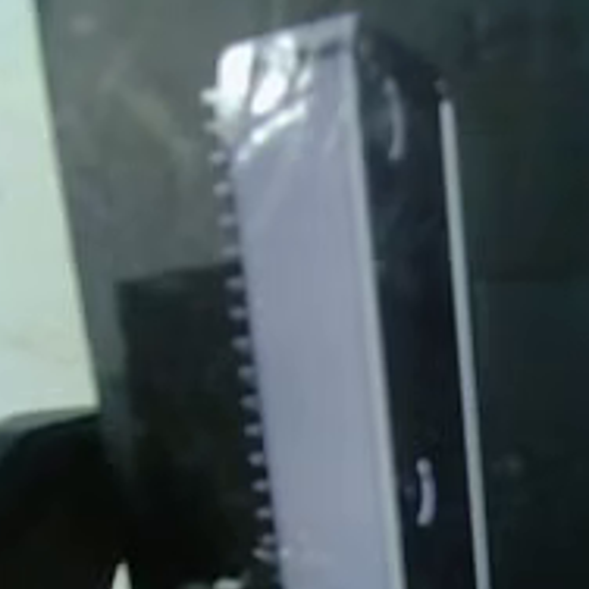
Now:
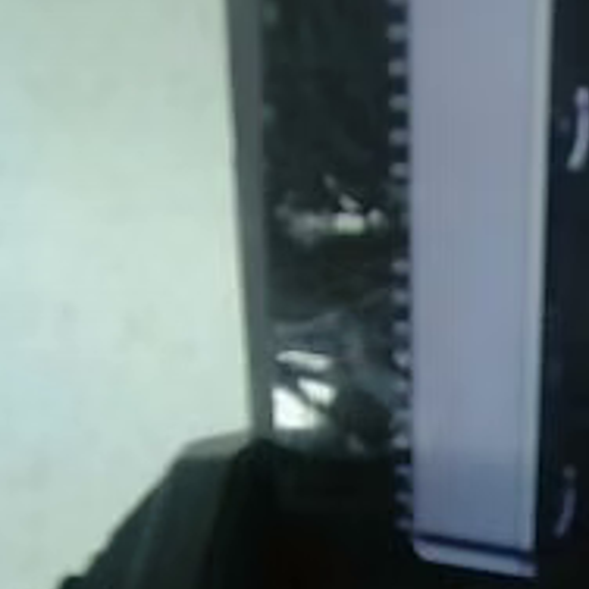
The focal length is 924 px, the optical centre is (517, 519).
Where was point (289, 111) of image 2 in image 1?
moved
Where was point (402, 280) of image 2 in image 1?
moved
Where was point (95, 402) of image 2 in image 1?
out of view
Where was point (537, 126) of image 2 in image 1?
moved
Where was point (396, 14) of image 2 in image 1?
moved
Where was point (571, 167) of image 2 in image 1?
moved
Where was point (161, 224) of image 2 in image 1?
out of view
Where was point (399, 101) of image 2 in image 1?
moved
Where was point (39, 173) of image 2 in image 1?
out of view
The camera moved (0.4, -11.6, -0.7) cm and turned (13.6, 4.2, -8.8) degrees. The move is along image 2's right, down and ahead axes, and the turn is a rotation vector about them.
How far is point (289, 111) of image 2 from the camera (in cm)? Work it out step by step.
Same point in image 1: it moved, so can't triangulate
Depth by eye ≈ 8.7 cm
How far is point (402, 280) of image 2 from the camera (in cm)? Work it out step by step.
Same point in image 1: it moved, so can't triangulate
Depth by eye ≈ 8.9 cm
